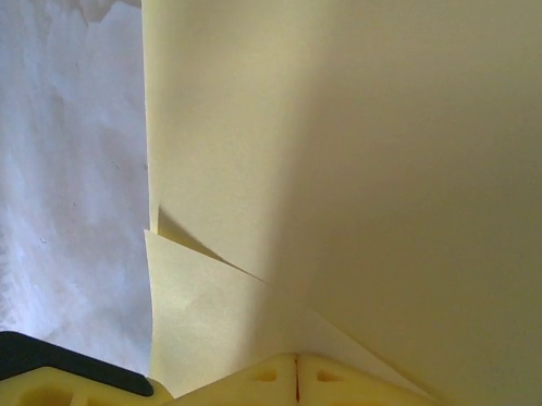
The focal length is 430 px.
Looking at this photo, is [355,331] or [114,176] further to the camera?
[114,176]

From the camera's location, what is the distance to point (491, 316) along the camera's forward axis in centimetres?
6.2

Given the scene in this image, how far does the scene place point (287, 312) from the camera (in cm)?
9.2

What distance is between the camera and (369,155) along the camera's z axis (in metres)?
0.071

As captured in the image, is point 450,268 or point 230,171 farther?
point 230,171

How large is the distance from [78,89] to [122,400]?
9.6 centimetres

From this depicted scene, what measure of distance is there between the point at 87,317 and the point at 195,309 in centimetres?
8.7

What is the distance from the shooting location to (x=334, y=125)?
0.075 meters

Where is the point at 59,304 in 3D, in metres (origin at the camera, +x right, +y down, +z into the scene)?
(-0.098, 0.047, 0.202)

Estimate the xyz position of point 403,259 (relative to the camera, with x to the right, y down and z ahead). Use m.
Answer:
(0.022, 0.009, 0.070)

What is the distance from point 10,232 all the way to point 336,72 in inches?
8.86

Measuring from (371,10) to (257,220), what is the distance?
0.156 feet

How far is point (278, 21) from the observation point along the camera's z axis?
0.079m

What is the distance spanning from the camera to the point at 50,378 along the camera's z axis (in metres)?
0.097

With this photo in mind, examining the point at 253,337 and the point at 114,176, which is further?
the point at 114,176

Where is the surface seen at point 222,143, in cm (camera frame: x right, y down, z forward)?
(-1.1, -1.3, 9.7)

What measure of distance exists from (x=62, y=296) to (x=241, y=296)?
5.09 inches

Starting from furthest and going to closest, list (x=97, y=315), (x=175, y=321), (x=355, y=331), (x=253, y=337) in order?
(x=97, y=315), (x=175, y=321), (x=253, y=337), (x=355, y=331)

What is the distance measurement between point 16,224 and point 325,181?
20.0 cm

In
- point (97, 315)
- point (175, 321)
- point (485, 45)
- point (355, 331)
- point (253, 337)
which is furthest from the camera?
point (97, 315)

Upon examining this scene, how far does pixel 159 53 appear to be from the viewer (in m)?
0.107

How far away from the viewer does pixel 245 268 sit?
100 mm

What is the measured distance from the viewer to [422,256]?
6.8cm
